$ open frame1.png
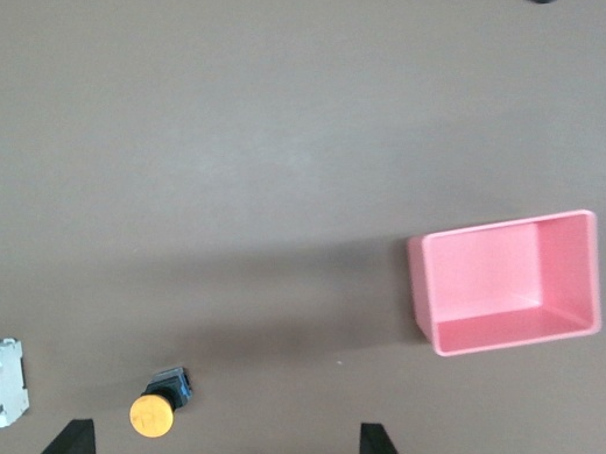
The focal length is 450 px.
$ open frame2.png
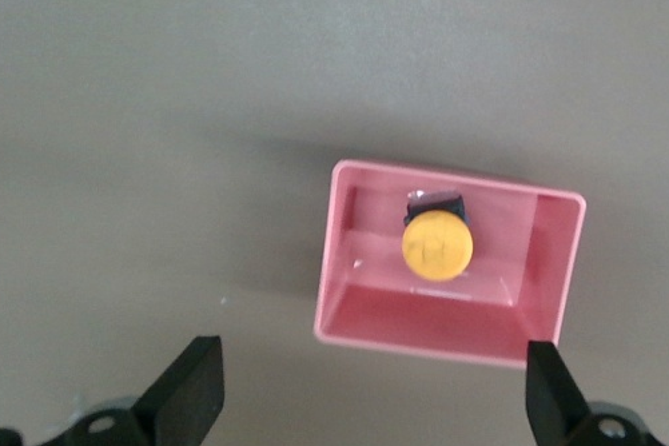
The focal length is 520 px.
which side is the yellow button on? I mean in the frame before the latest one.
Left

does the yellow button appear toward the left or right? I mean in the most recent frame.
Right

